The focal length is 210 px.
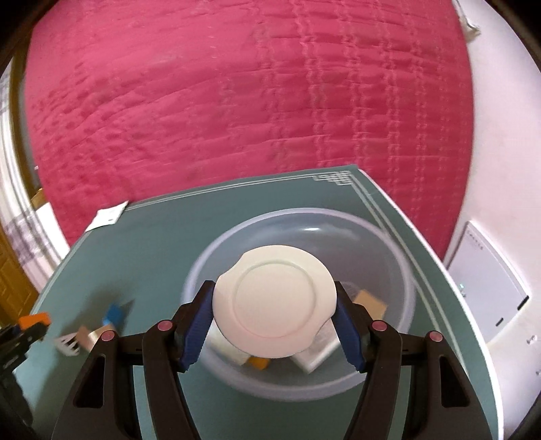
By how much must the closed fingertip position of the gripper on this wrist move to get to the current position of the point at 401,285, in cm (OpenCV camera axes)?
(11.8, 1.5, 2.9)

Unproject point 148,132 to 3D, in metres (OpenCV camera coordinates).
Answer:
(-0.315, -0.247, 0.422)

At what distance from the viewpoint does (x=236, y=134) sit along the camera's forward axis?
444 millimetres

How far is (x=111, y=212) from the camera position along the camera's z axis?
48.0 centimetres

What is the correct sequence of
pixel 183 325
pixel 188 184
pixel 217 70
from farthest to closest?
pixel 188 184
pixel 217 70
pixel 183 325

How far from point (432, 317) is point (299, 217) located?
0.204m

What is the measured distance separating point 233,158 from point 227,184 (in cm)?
6.6

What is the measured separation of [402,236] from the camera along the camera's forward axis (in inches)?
9.90

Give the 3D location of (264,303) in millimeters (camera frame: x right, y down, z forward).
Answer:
(-4, 39, 103)

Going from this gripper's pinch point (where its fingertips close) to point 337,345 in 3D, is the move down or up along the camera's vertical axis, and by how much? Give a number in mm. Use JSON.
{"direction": "down", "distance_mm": 55}

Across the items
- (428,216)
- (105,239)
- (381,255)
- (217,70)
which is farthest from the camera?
(428,216)

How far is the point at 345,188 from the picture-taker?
378 millimetres

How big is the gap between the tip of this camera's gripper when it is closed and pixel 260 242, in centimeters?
13.9

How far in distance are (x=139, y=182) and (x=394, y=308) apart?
619 mm

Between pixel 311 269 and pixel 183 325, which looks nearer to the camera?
pixel 183 325

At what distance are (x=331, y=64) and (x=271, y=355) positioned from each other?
20.18 inches

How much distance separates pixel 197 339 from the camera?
0.078m

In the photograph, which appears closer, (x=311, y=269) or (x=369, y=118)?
(x=311, y=269)

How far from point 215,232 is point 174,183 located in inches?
10.59

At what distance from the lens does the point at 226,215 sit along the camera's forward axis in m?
0.365

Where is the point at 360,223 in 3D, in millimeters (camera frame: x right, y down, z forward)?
(108, -7, 236)

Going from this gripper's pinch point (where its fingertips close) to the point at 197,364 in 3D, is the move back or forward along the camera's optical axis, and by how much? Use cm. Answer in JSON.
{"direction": "forward", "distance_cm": 2.8}

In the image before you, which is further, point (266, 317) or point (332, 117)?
point (332, 117)

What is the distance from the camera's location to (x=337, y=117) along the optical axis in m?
0.416

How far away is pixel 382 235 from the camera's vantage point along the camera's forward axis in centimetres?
21.2

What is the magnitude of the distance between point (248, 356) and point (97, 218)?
624 mm

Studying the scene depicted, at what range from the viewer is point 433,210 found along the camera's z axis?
0.535 metres
